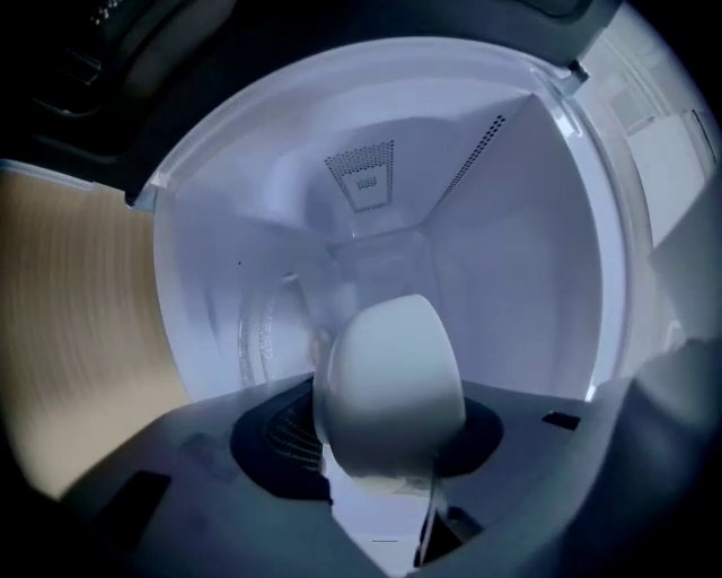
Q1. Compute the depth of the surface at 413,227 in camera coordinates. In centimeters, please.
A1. Approx. 29.2 centimeters.

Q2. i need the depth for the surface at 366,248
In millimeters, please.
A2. Approx. 310 millimeters.

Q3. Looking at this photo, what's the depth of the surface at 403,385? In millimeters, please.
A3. Approx. 68 millimeters.

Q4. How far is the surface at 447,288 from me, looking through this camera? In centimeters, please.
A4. Approx. 26.5 centimeters.

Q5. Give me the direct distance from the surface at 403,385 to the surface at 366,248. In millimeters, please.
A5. Approx. 267 millimeters.

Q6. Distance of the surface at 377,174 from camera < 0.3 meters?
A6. Yes.

